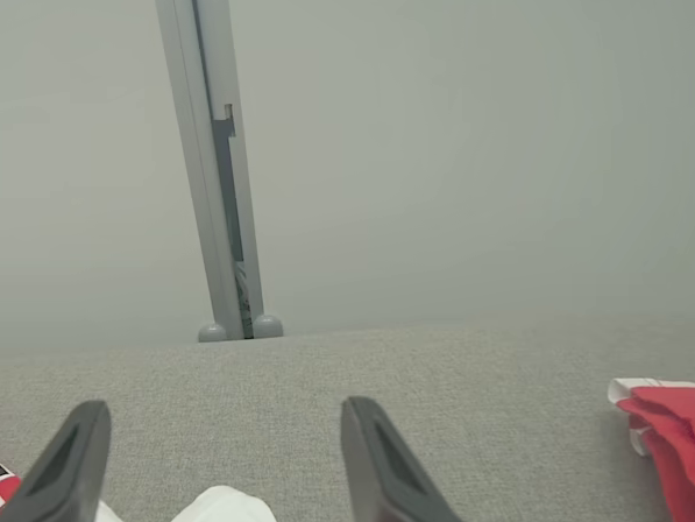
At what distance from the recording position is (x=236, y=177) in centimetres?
68.4

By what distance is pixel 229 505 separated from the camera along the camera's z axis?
0.789 ft

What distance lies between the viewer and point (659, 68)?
2.241 feet

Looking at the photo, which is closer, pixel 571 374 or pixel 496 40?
pixel 571 374

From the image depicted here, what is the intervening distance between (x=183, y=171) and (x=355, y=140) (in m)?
0.196

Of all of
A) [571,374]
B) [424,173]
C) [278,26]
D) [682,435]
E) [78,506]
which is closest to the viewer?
[78,506]

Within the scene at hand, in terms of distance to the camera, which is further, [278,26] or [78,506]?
[278,26]

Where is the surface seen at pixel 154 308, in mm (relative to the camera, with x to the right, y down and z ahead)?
(-249, 56, 719)

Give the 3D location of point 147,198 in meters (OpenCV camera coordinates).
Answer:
(-0.236, -0.078, 0.672)

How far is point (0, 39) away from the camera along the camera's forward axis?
0.595 m

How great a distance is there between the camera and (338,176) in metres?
0.694

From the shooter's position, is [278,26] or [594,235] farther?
[594,235]

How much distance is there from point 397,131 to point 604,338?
34.3 cm

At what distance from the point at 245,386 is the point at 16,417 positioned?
15.5cm

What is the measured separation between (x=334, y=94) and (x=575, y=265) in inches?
13.70

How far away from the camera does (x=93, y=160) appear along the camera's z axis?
64.8 cm

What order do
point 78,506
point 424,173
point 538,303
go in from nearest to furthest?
point 78,506, point 424,173, point 538,303

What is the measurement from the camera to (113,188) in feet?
2.169

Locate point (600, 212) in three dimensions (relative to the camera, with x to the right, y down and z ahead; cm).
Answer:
(27.6, -4.9, 73.3)

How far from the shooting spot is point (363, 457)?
0.090 meters

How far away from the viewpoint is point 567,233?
74.0cm

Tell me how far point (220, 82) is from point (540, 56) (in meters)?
0.326

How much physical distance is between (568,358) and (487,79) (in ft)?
1.207
